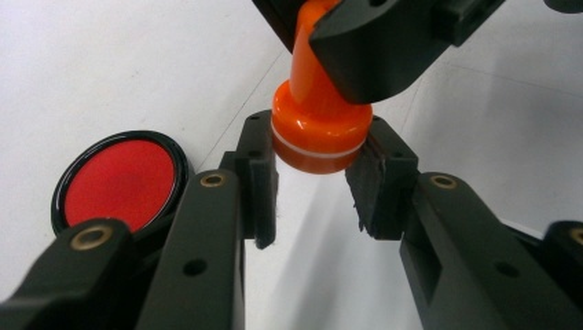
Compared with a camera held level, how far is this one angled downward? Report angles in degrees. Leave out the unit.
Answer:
60
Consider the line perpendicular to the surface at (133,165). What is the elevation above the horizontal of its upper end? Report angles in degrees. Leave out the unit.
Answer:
89
